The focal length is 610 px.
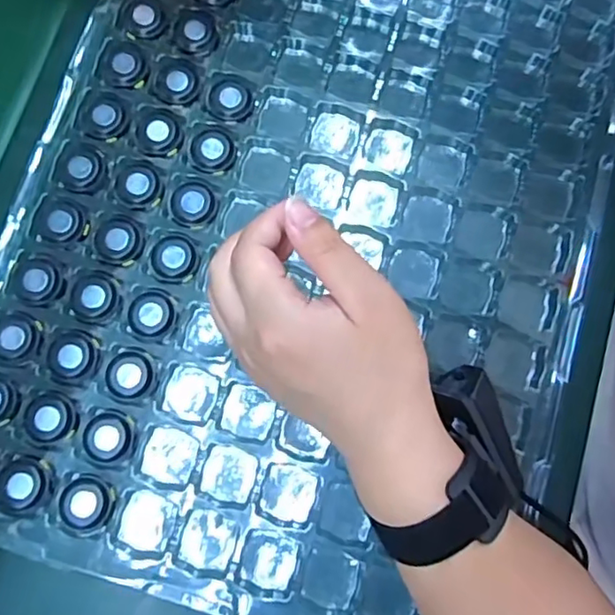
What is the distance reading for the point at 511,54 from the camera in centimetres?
41.2

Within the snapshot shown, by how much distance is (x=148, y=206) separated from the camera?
383 millimetres

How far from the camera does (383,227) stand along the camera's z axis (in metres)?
0.39

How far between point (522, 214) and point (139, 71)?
268mm

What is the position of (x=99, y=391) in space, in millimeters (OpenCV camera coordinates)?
(-122, 48, 366)

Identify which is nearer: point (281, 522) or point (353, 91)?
point (281, 522)

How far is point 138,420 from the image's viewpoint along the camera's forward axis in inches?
14.44

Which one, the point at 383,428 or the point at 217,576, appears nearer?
the point at 383,428

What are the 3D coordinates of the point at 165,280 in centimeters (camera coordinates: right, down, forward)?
(-8.7, -1.7, 37.8)

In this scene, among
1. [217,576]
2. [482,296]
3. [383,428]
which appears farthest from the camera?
[482,296]

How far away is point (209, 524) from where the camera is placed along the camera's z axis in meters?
0.37

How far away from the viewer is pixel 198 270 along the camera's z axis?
1.249ft

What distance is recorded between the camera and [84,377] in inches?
14.50

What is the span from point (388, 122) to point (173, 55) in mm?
150

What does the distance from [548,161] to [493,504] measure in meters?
0.23

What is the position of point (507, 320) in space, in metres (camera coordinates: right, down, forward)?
(0.126, 0.008, 0.385)

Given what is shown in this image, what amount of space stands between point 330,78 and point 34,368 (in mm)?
263

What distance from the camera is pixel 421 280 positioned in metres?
0.39

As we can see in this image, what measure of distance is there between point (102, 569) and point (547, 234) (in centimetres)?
33.2

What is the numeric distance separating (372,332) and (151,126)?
0.725 ft

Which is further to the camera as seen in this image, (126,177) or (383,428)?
(126,177)

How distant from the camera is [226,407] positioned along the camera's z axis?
0.38 m

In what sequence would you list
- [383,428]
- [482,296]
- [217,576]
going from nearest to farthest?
[383,428] < [217,576] < [482,296]
